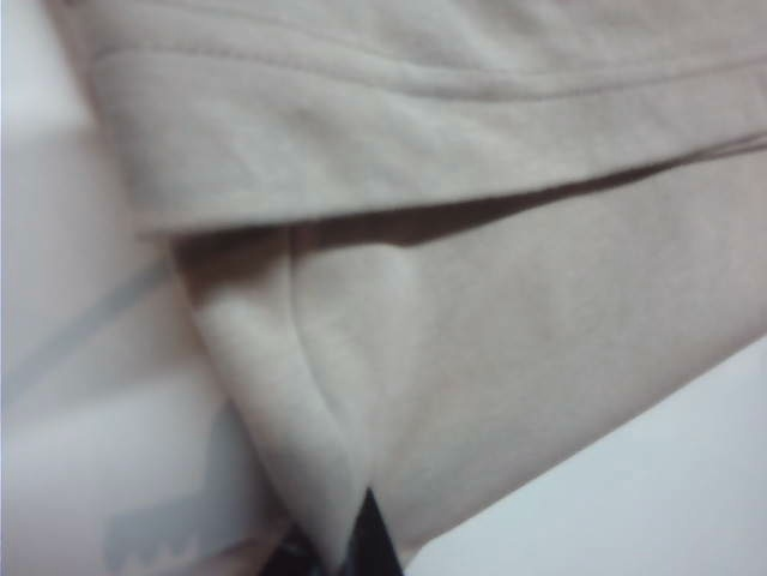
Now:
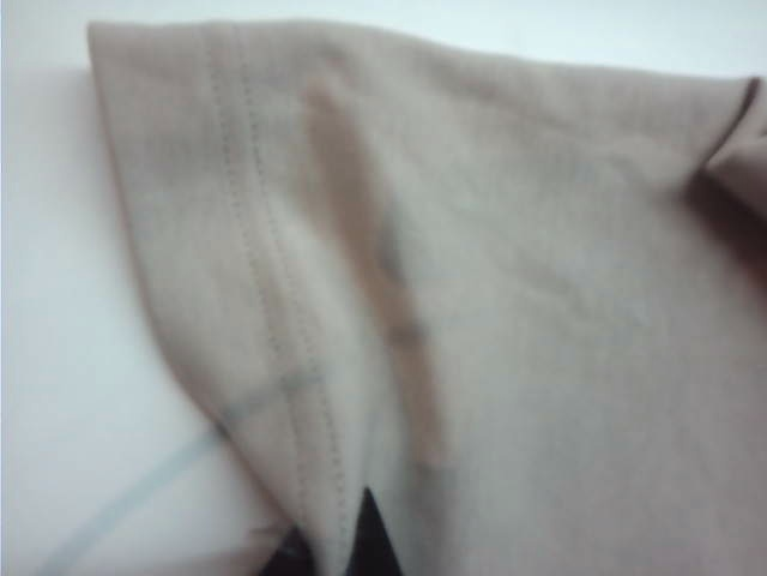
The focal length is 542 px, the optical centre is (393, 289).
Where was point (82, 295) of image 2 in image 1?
out of view
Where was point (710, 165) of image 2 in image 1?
out of view
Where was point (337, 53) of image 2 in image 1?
out of view
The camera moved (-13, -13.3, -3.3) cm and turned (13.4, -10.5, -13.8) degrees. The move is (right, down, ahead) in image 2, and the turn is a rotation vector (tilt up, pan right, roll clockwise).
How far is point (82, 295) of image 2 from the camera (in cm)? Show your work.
Match in image 1: out of view, so can't triangulate
Depth by eye ≈ 10.3 cm
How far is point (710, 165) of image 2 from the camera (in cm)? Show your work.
Match in image 1: out of view, so can't triangulate
Depth by eye ≈ 14.1 cm
